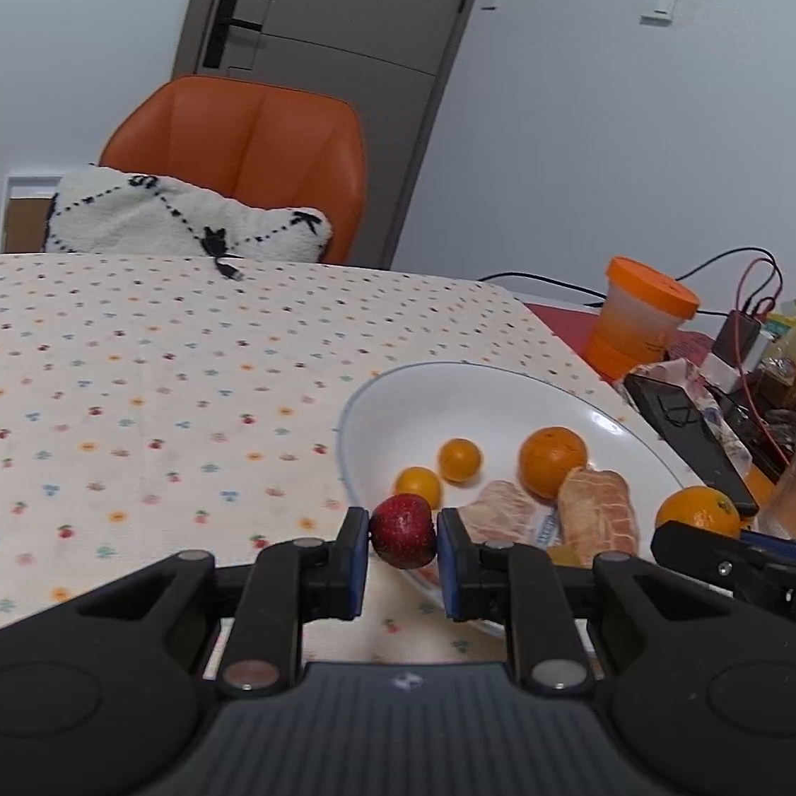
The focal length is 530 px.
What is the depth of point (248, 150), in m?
0.830
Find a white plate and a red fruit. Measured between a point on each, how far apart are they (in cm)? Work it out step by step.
White plate: at (396, 423), depth ≈ 28.6 cm
Red fruit: at (401, 522), depth ≈ 14.8 cm
Difference in the image plane ≈ 2.2 cm
Depth difference = 28.6 - 14.8 = 13.8 cm
Straight-line distance = √(difference in the image plane² + depth difference²) = √(2.2² + 13.8²) = 14.0 cm
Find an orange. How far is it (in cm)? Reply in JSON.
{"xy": [550, 454], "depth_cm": 27.9}
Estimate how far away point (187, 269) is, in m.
0.434
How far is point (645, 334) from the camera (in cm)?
47.3
